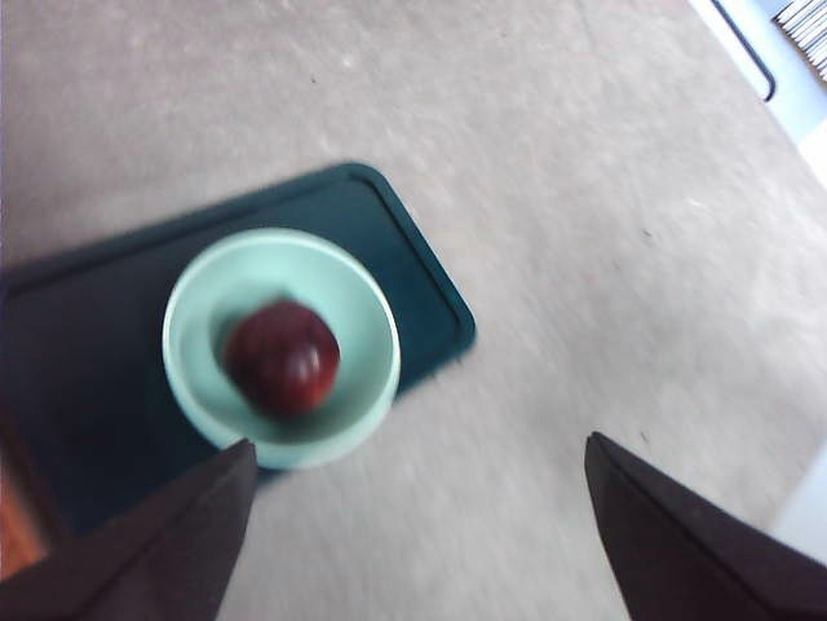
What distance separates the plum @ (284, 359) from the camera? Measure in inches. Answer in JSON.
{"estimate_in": 11.8}

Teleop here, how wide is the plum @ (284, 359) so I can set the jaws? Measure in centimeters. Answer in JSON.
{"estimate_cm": 6.2}

